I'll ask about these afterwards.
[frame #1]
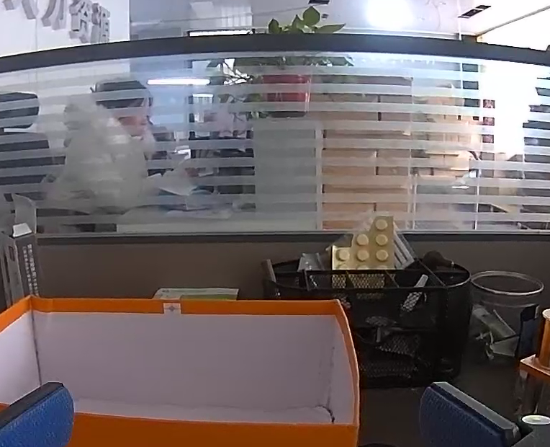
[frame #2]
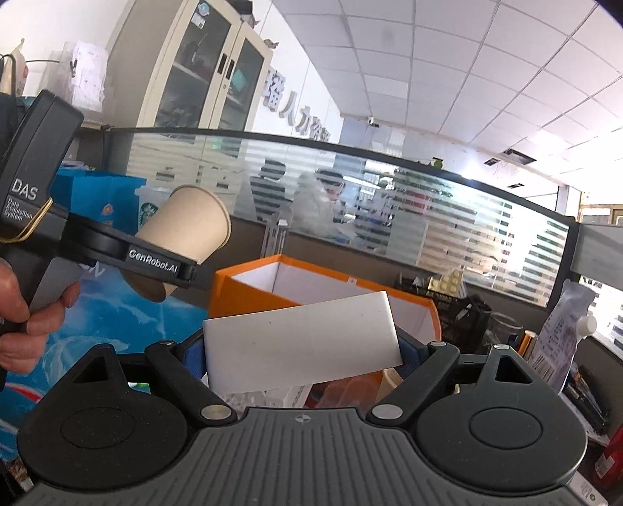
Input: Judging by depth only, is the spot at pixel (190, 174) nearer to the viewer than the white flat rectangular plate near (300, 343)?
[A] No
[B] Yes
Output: A
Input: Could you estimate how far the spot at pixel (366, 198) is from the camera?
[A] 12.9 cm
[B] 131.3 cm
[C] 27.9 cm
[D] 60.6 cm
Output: D
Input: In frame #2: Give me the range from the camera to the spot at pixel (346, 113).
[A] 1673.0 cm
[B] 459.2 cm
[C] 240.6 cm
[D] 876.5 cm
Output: B
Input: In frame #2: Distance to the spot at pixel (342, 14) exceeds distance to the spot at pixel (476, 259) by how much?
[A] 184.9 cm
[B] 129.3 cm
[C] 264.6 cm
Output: B
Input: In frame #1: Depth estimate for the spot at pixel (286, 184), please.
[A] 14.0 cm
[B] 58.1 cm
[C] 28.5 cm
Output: B
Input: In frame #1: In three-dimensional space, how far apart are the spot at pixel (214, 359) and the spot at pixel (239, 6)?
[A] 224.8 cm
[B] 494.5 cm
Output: B
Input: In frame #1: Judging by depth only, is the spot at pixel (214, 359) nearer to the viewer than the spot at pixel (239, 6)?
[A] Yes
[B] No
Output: A
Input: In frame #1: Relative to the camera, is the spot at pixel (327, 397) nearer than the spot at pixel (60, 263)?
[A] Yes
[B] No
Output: A
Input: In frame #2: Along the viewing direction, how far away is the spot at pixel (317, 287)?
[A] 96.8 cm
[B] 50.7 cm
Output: B
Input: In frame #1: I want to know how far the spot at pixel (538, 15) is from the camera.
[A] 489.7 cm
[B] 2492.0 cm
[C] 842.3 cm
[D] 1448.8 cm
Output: A
